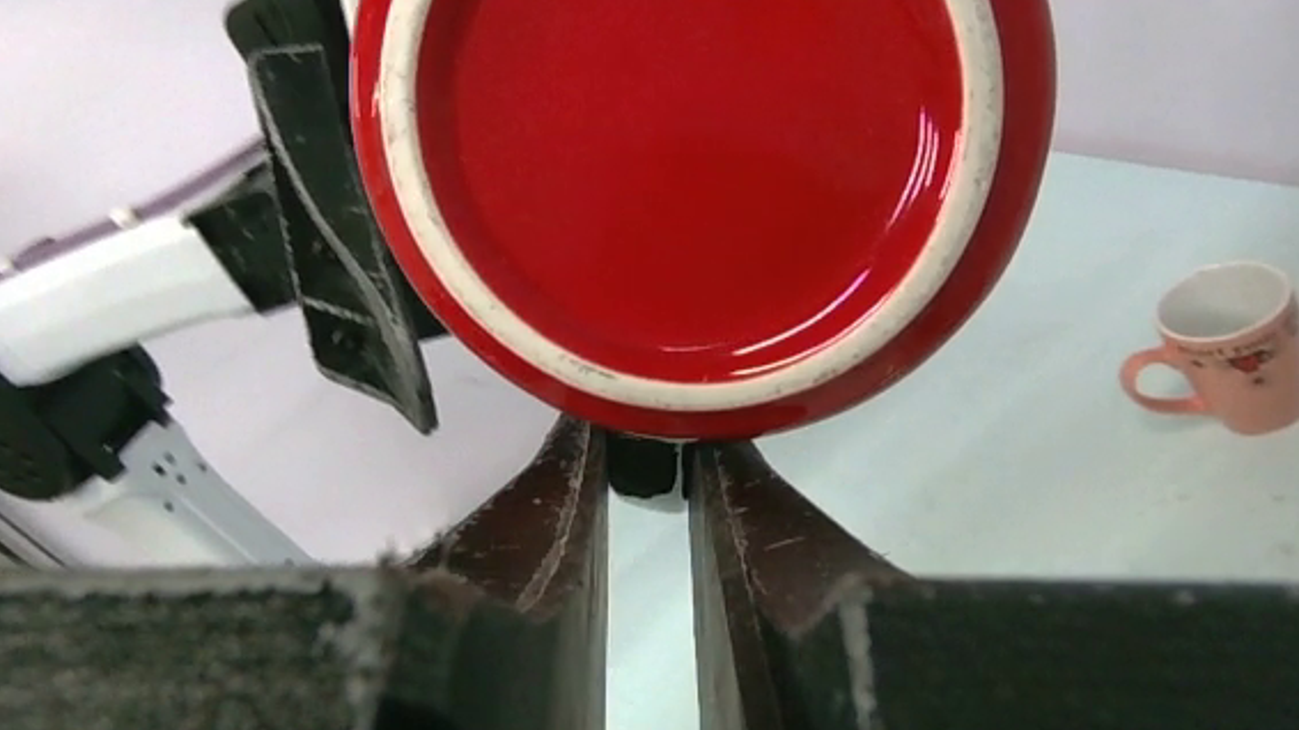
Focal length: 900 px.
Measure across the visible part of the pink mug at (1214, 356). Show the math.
True size ≈ 8.7 cm
Opposite edges: (1214, 267), (1214, 414)
Apparent size = 414 − 267 = 147 px
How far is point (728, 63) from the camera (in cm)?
10.1
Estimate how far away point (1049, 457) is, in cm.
59.6
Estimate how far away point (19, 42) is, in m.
0.719
